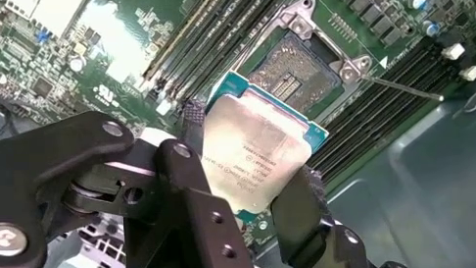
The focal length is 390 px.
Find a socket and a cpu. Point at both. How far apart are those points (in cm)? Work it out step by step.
Socket: at (296, 63), depth ≈ 25.9 cm
Cpu: at (261, 150), depth ≈ 14.6 cm
Gap in the image plane ≈ 7.7 cm
Depth gap = 25.9 − 14.6 = 11.3 cm
Distance = √(gap in the image plane² + depth gap²) = √(7.7² + 11.3²) = 13.7 cm
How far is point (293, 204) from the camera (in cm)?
14.5
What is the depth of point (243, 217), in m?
0.165
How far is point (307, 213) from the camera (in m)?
0.135
